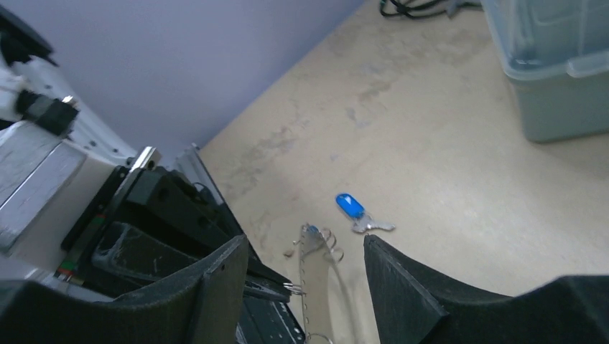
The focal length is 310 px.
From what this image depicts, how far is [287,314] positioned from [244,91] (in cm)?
53.6

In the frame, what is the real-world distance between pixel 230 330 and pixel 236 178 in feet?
1.590

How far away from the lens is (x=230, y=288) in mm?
109

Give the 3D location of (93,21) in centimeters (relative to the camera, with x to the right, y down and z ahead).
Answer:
(-38.5, -27.4, 54.6)

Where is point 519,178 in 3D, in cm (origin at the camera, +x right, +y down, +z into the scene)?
(21.7, 0.3, 32.1)

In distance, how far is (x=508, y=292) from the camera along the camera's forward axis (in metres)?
0.268

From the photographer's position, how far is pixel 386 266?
3.96 inches

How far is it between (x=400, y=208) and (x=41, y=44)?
1.626 feet

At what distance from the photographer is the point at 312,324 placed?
13.34 inches

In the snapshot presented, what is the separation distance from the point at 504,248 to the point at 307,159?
11.93 inches

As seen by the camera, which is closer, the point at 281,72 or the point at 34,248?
the point at 34,248

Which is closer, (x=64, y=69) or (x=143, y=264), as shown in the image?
(x=143, y=264)

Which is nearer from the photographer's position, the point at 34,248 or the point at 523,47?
the point at 34,248

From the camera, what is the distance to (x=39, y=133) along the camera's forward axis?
11.1 centimetres

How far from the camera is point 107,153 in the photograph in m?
0.391

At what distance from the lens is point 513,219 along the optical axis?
30.0cm

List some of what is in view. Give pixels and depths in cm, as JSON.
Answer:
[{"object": "blue-headed key", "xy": [349, 206], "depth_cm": 40.1}, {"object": "silver key", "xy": [373, 226], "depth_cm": 37.1}]

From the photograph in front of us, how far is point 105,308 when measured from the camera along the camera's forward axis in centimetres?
4.4
